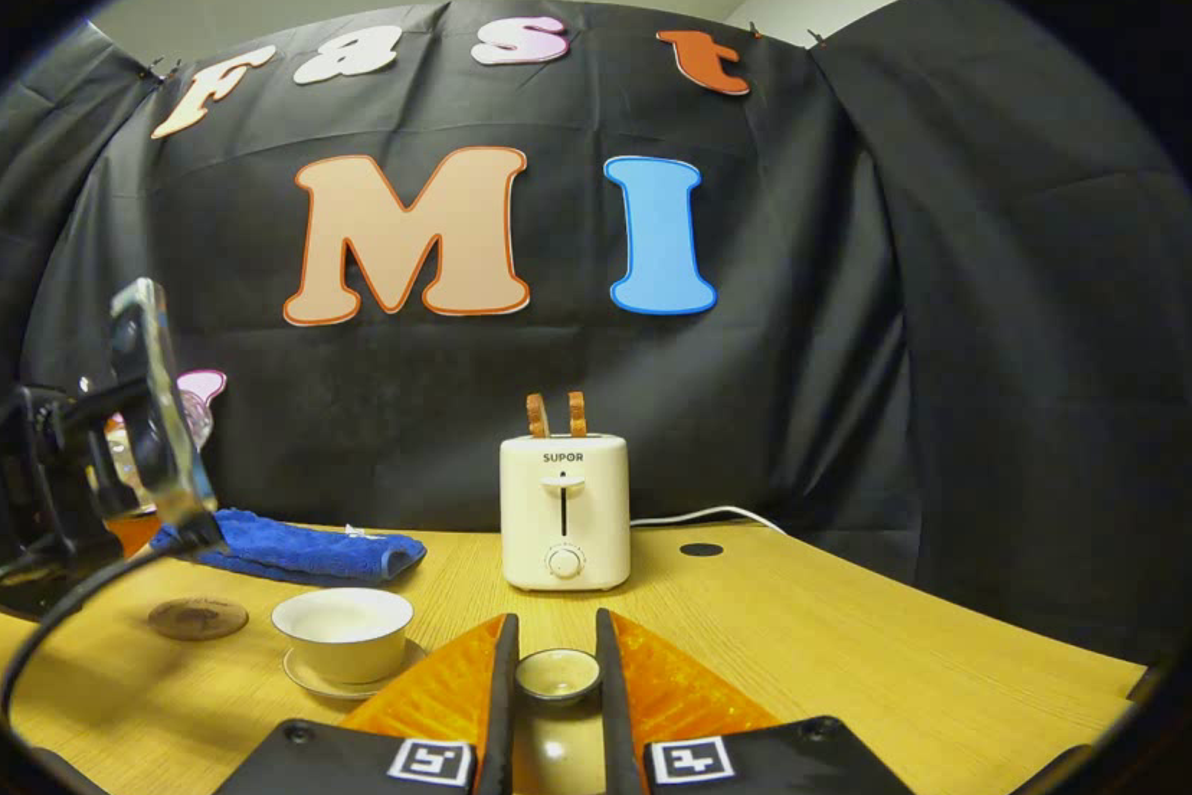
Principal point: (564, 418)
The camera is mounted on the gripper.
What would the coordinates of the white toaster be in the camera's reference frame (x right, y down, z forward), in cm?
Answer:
(0.1, 8.1, 42.1)
